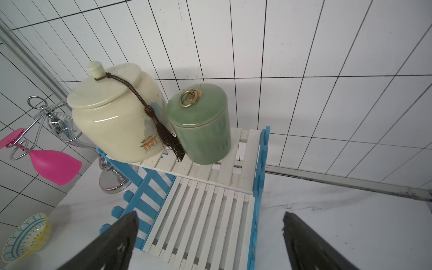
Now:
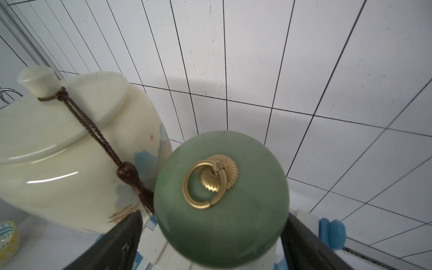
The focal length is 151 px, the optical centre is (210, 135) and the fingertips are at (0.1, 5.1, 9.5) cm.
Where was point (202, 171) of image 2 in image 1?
[187, 95]
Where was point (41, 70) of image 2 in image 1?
[96, 63]
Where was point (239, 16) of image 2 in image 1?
[201, 17]
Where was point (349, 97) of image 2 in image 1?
[277, 60]
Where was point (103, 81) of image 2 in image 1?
[127, 67]
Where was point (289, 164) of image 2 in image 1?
[256, 119]
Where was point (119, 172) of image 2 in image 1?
[146, 109]
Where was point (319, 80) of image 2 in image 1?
[257, 52]
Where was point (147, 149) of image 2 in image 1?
[156, 102]
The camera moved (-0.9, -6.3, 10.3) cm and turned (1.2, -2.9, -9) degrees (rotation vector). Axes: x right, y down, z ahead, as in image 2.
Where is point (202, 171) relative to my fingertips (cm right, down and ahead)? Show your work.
Same point in image 1: (187, 95)
Lens distortion: small, but non-square pixels can throw off triangulation
Estimated depth ≈ 8.2 cm
Right of the camera ≈ -0.4 cm
Down from the camera ≈ 1.8 cm
Offset = (right, down, depth) - fingertips = (-0.4, 1.8, 8.2) - (0.1, 5.1, 9.5) = (-0.5, -3.3, -1.3) cm
Between the fingers? no
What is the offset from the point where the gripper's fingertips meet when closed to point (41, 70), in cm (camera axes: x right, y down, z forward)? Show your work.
Same point in image 1: (96, 63)
Lens distortion: small
Corrected for the turn = (96, 63) rotated by (-1.2, 2.9, 9) degrees = (120, 54)
Shift in x = 120 - 41 = 79 px
Pixels from centre = 120 - 210 = -90 px
Depth = (focal length × move right - pixels from centre × move ahead) / shift = (151 × (-0.9) - (-90) × 10.3) / 79 = (-135.9 - (-927)) / 79 = 791.1 / 79 = 10.0 cm
Right of the camera ≈ -11.2 cm
Down from the camera ≈ -4.0 cm
Offset = (right, down, depth) - fingertips = (-11.2, -4.0, 10.0) - (0.1, 5.1, 9.5) = (-11.3, -9.1, 0.5) cm
Between the fingers? no
